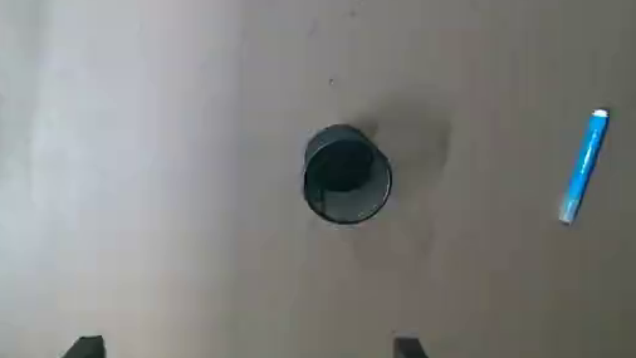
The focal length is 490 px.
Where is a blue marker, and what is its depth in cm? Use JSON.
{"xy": [597, 124], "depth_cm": 54.9}
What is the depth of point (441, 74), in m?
0.544
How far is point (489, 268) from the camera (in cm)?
60.3
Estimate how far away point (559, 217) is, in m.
0.582
